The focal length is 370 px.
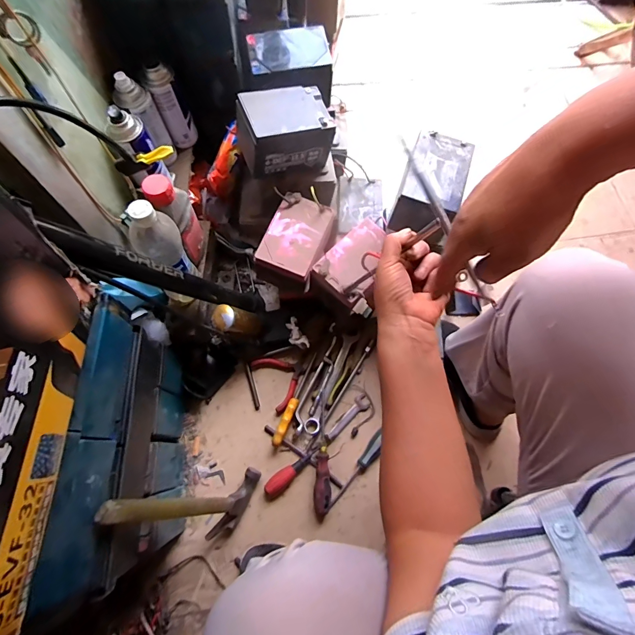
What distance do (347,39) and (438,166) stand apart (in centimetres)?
90.3

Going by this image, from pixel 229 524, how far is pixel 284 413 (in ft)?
0.68

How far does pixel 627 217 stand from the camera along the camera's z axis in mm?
965

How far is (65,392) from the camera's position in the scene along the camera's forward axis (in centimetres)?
30.5

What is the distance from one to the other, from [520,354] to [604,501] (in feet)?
0.62

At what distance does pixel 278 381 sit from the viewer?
2.512 feet

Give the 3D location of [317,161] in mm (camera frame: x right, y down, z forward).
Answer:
(0, -293, 695)

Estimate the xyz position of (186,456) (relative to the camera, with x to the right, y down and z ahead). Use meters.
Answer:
(-0.244, 0.259, 0.690)

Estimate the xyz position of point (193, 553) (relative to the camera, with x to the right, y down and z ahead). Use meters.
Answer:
(-0.213, 0.405, 0.633)

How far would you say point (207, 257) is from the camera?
727 millimetres

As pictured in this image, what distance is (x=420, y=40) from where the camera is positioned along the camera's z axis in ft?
4.39

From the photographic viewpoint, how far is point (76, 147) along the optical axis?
19.03 inches

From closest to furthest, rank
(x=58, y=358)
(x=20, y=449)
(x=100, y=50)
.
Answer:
1. (x=20, y=449)
2. (x=58, y=358)
3. (x=100, y=50)

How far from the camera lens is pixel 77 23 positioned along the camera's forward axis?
51.2 cm

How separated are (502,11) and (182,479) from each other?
1.71 metres

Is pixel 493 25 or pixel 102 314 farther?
pixel 493 25

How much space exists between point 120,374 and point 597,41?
152.3 cm

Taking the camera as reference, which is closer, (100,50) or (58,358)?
(58,358)

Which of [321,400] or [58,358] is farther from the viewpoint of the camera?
[321,400]

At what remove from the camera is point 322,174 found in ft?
2.36

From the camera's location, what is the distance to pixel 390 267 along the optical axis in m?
0.40

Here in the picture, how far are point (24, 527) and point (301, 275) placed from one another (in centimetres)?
47.0

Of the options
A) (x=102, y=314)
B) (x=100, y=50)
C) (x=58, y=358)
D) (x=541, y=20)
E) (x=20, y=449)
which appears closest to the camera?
(x=20, y=449)
